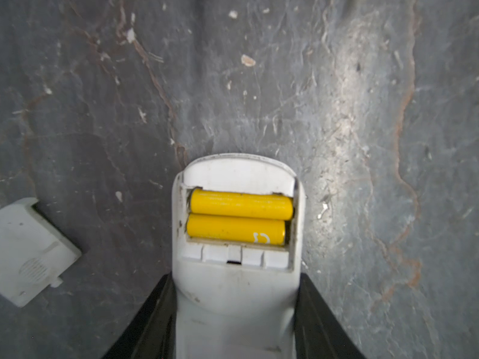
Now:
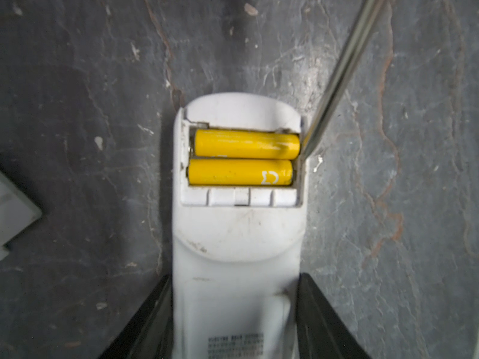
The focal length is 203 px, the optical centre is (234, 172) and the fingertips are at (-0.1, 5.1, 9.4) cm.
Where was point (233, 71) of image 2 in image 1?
[232, 124]
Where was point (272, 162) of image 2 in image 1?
[266, 222]
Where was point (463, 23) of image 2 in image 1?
out of view
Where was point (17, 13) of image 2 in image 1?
[48, 93]
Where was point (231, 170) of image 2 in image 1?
[224, 229]
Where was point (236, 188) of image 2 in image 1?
[228, 246]
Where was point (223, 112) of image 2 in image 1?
[215, 177]
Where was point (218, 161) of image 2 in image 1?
[213, 220]
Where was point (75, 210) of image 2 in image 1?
[105, 251]
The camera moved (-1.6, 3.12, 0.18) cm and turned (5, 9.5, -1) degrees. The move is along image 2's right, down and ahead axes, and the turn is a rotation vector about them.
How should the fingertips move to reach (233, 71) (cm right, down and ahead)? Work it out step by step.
Same point in image 1: (232, 124)
Lens distortion: small
With the camera's turn undone = (232, 124) rotated by (-5, -9.5, 1) degrees = (199, 142)
Disparity in y = 142 - 71 = 71 px
Pixels from centre = 142 - 172 = -30 px
Depth = (focal length * move down - pixels from centre * move ahead) / disparity = (203 * 3.12 - (-30) * 0.18) / 71 = (633.36 - (-5.4)) / 71 = 638.76 / 71 = 9.0 cm
Right of the camera ≈ -0.1 cm
Down from the camera ≈ -4.2 cm
Offset = (right, down, depth) - fingertips = (-0.1, -4.2, 9.0) - (-0.1, 5.1, 9.4) = (0.0, -9.3, -0.4) cm
Between the fingers? no
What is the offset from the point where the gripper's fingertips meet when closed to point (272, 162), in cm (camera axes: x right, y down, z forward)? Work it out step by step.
Same point in image 1: (266, 222)
Lens distortion: small
With the camera's turn undone = (266, 222) rotated by (-5, -9.5, 1) degrees = (231, 241)
Disparity in y = 241 - 162 = 79 px
Pixels from centre = 241 - 172 = 69 px
Depth = (focal length * move down - pixels from centre * move ahead) / disparity = (203 * 3.12 - 69 * 0.18) / 79 = (633.36 - 12.42) / 79 = 620.94 / 79 = 7.9 cm
Right of the camera = (x - centre x) * depth / focal length = (272 - 234) * 7.9 / 203 = 1.5 cm
Down from the camera = (y - centre y) * depth / focal length = (162 - 172) * 7.9 / 203 = -0.4 cm
Offset = (right, down, depth) - fingertips = (1.5, -0.4, 7.9) - (-0.1, 5.1, 9.4) = (1.6, -5.5, -1.5) cm
Between the fingers? no
